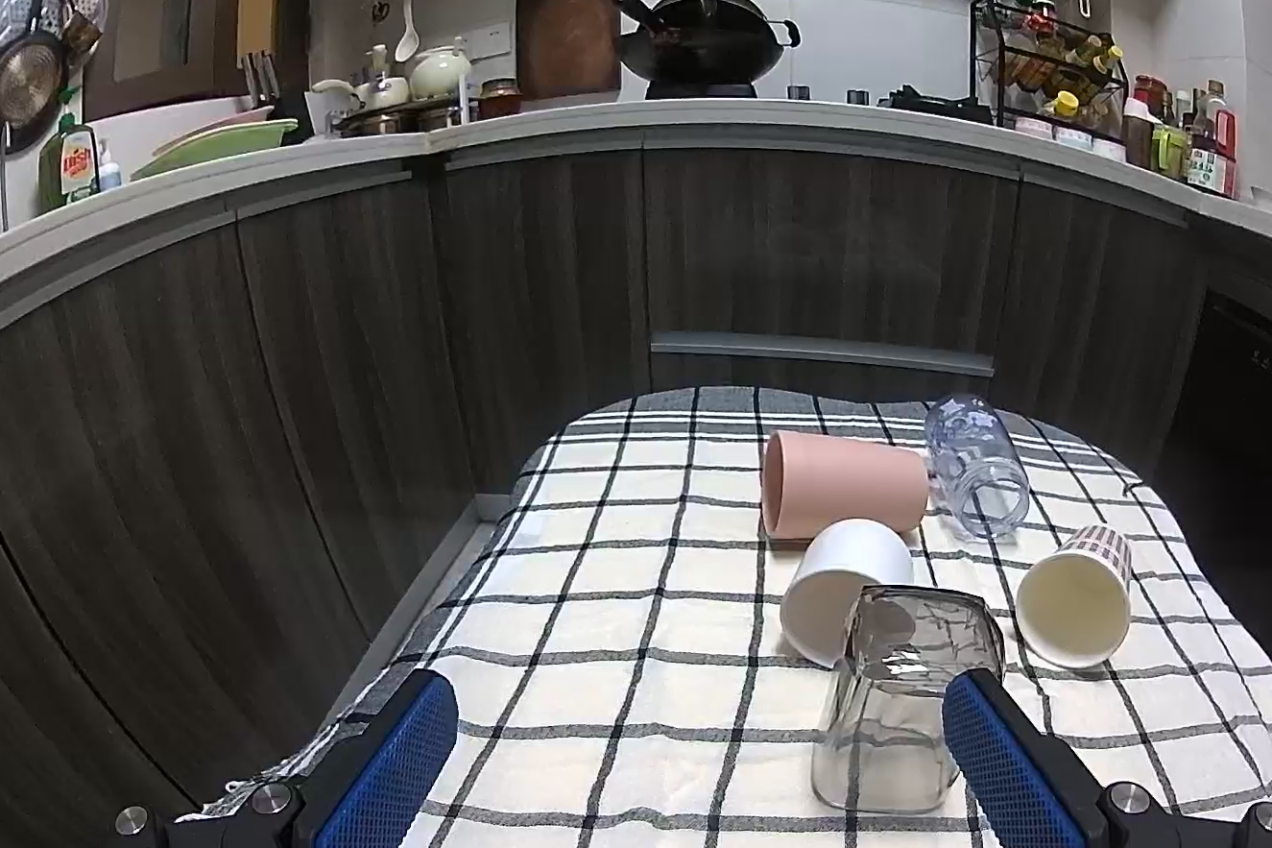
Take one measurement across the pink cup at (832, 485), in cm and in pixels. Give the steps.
Real span ~ 11.6 cm
Endpoints: (762, 485), (927, 485)
Span in pixels = 927 - 762 = 165 px
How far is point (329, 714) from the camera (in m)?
0.702
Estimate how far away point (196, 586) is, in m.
0.457
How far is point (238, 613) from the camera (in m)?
0.528
